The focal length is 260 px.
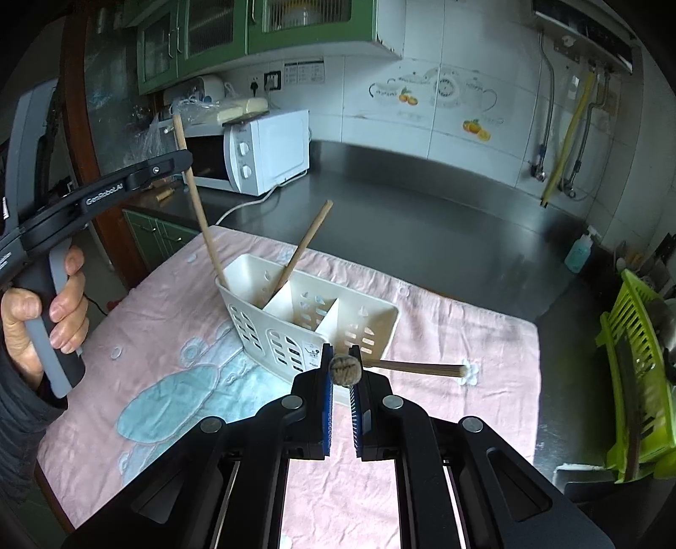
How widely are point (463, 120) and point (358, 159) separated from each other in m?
0.421

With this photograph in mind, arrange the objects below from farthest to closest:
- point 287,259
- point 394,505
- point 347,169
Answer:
point 347,169 > point 287,259 > point 394,505

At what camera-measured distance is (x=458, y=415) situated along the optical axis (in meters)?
0.299

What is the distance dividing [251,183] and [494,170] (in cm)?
81.0

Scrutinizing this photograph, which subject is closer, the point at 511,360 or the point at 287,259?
the point at 511,360

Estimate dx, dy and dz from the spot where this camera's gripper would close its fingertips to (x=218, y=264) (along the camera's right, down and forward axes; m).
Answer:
(-0.130, -0.061, 0.131)

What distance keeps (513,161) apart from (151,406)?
112.2 centimetres

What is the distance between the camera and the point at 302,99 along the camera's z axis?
821 millimetres

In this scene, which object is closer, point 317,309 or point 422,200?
point 317,309

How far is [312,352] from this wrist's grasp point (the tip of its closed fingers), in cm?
12.8

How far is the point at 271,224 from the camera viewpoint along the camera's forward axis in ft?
2.140

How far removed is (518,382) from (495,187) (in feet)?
2.276

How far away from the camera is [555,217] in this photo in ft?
2.177

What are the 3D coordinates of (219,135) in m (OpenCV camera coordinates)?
(-0.368, -0.478, 0.655)

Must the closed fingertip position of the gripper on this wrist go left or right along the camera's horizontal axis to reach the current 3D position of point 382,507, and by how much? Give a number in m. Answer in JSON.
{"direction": "right", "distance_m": 0.051}

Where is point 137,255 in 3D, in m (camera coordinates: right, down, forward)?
(-1.083, -0.171, 1.095)

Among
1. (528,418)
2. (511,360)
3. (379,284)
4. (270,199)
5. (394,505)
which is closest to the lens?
(394,505)

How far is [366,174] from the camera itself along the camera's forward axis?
36.27 inches

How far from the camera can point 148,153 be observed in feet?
2.756

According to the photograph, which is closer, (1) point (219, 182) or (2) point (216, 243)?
(2) point (216, 243)

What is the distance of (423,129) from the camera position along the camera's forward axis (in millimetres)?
739

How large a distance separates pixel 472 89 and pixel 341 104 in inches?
18.65

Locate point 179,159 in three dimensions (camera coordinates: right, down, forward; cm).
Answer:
(-12.6, -10.2, 16.2)

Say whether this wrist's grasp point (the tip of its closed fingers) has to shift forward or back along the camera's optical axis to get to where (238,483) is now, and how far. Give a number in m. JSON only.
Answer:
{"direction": "back", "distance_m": 0.084}

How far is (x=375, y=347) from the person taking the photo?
0.262 metres

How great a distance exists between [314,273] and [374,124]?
659 millimetres

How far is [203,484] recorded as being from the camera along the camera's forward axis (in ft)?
0.141
